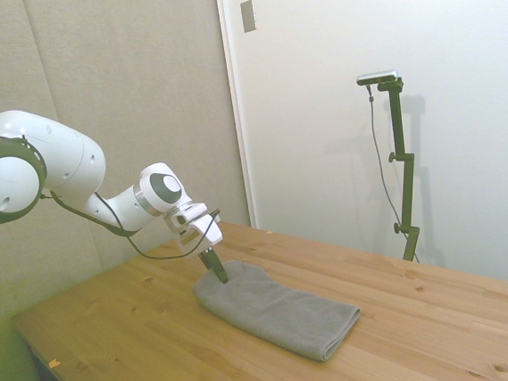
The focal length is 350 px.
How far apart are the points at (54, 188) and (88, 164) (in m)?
0.067
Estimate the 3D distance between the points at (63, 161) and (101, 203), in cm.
22.0
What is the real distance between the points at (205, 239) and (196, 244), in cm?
6.0
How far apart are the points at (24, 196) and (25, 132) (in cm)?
11.9
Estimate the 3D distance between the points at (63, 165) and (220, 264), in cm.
46.2
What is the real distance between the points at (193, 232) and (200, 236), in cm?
3.4
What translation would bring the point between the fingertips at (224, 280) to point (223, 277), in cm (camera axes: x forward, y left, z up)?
-1.4, 0.1, 1.1
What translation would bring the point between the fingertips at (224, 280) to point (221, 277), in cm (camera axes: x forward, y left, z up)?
-1.7, 0.5, 1.2
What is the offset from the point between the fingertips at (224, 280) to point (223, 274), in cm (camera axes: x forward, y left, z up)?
-1.2, 0.1, 1.9
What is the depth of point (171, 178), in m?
0.850
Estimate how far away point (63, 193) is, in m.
0.613
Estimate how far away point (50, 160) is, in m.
0.541
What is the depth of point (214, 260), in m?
0.895
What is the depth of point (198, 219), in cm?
84.3
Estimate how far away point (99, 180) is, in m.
0.634
